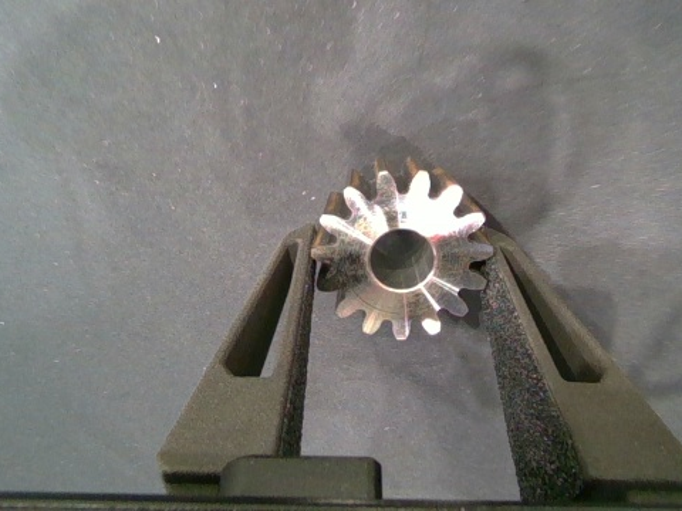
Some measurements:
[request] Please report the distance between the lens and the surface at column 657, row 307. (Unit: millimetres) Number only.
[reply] 142
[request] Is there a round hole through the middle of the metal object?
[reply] Yes, there is.
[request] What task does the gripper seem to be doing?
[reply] Grasping a metal gear
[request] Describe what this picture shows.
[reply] A shiny metal gear with a central hole sits between the two dark fingers of a gripper, above a plain dark grey surface.
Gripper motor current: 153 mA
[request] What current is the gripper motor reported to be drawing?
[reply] 153 mA
